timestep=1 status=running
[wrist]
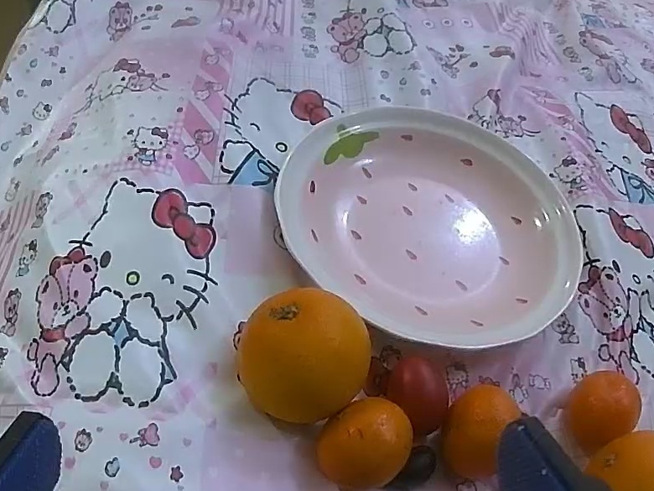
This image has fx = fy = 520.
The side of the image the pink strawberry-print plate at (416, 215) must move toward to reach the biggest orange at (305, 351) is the left.
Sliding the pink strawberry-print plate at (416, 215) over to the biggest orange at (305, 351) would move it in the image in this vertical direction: down.
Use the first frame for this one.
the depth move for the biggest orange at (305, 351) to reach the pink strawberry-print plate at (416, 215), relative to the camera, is farther
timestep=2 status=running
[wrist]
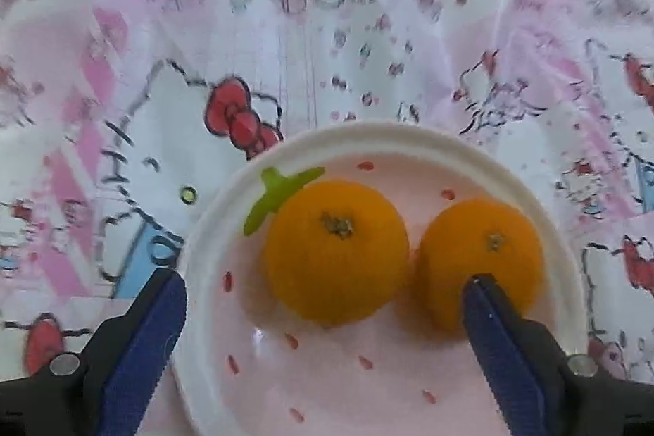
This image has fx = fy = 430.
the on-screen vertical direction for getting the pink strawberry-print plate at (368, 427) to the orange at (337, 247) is up
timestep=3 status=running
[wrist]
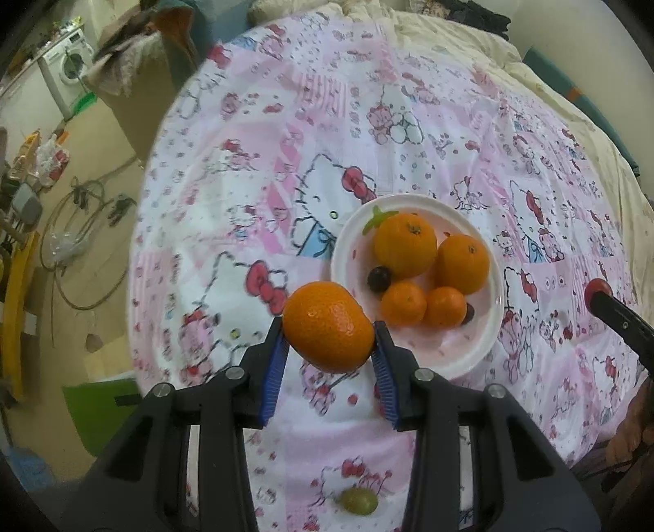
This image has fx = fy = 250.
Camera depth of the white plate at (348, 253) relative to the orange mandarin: farther.
